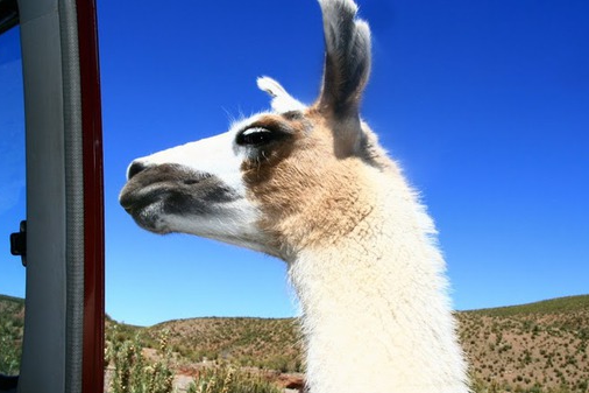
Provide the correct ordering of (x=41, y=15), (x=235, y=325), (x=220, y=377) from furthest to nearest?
(x=235, y=325), (x=220, y=377), (x=41, y=15)

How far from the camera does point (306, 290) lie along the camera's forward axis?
2398 mm

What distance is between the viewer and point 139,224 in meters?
2.79

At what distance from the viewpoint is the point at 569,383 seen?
28.4 meters

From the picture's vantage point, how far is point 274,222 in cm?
261

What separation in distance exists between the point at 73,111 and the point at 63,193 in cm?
20

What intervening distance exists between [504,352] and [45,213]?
33.1 metres

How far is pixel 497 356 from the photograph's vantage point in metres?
31.1

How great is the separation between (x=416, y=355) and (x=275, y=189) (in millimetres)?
949

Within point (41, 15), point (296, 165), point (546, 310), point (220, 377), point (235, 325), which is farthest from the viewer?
point (546, 310)

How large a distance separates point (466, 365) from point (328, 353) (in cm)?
51

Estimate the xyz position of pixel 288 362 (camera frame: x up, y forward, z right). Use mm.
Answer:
(-5409, 19792, -212)

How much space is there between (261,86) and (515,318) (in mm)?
41500

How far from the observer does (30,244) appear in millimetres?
1527

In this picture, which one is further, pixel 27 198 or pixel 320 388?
pixel 320 388

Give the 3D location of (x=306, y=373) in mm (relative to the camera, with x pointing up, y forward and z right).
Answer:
(-671, 2296, 46)

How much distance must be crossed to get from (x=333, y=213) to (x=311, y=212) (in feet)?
0.32

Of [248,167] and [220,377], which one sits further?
[220,377]

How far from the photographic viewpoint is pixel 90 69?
1.47 meters

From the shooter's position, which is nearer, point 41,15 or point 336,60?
point 41,15

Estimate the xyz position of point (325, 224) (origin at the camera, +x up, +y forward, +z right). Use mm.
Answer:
(-113, 2453, 125)

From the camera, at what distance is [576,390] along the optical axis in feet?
85.8

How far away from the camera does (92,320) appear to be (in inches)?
55.2
